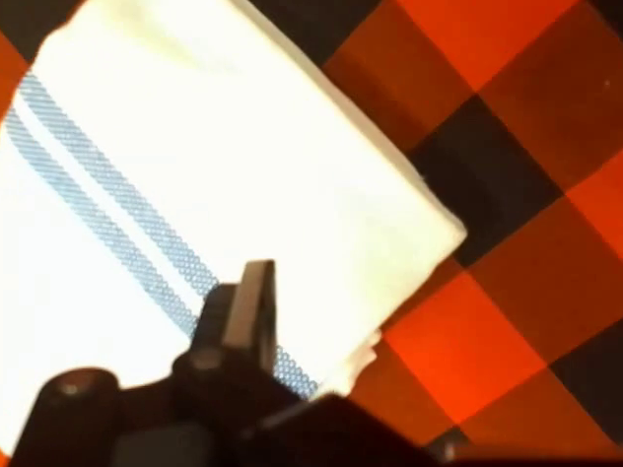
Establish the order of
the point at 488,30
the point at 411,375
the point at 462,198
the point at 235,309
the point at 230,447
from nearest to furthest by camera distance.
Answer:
the point at 230,447, the point at 235,309, the point at 488,30, the point at 462,198, the point at 411,375

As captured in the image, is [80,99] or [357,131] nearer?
[357,131]

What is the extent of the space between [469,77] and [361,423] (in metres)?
0.150

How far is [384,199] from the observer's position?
0.232m

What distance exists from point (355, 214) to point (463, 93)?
0.171 feet

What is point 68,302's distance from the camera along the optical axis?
28.2 cm

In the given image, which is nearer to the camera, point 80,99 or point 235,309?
point 235,309

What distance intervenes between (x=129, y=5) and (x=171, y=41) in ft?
0.059

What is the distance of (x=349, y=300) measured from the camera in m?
0.240

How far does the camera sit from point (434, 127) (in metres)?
0.228

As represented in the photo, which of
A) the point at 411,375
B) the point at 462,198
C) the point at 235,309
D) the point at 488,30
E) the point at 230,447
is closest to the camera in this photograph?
the point at 230,447

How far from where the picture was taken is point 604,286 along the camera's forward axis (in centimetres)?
22.3

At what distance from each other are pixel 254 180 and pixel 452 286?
7.5 centimetres

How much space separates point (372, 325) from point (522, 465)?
0.469ft

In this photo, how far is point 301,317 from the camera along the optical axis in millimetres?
244

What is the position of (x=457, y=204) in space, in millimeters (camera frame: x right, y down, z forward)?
(48, -10, 233)

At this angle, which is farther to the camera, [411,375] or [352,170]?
[411,375]

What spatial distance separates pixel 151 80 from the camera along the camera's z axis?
9.47 inches

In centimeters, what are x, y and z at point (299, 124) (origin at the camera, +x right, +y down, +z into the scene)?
(-0.4, -3.5, 23.3)

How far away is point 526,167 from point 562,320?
0.170 ft

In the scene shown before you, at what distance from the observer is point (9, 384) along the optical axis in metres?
0.313

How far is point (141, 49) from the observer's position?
23.9cm

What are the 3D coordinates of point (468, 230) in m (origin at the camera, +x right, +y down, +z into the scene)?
(0.051, -0.001, 0.235)
